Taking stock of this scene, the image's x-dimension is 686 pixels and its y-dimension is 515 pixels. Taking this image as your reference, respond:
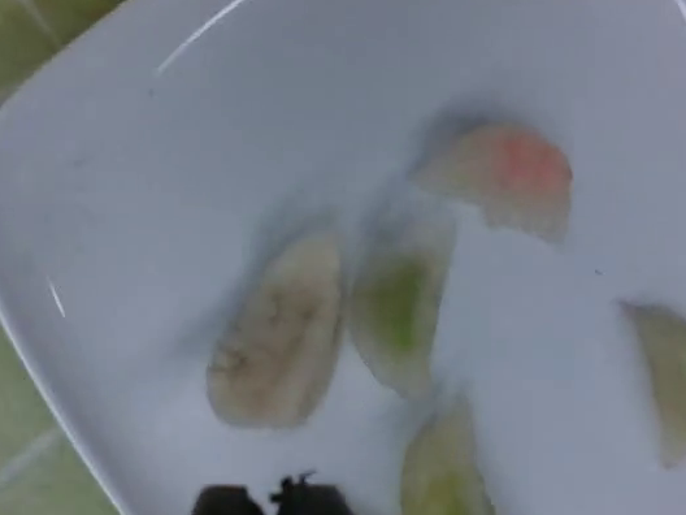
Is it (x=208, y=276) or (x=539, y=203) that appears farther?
(x=539, y=203)

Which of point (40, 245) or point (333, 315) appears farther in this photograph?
point (333, 315)

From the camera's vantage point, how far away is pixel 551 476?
35.1 centimetres

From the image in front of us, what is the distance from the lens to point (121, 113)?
31.0cm

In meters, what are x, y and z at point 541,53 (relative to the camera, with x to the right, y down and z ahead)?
(0.061, -0.063, 0.369)

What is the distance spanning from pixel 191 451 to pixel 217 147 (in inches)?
3.36

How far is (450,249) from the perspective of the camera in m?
0.350

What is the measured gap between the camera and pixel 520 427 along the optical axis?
1.148ft

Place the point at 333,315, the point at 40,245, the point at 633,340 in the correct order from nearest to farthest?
1. the point at 40,245
2. the point at 333,315
3. the point at 633,340

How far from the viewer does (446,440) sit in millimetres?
340

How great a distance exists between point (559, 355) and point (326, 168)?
0.090 metres

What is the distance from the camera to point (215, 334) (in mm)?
323

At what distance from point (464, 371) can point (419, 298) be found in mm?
26

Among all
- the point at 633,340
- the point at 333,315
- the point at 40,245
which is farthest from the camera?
the point at 633,340

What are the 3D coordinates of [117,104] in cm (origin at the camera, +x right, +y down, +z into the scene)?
(-6.0, -4.1, 30.8)

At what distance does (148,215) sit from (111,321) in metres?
0.031

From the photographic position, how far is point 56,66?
0.305 m

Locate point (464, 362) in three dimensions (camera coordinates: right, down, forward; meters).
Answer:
(0.035, 0.031, 0.347)

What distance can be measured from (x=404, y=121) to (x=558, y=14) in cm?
6.3

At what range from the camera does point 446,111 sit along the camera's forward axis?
356 millimetres

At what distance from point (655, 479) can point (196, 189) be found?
0.538 feet

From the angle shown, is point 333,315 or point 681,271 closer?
point 333,315

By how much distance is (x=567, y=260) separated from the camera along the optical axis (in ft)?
1.190
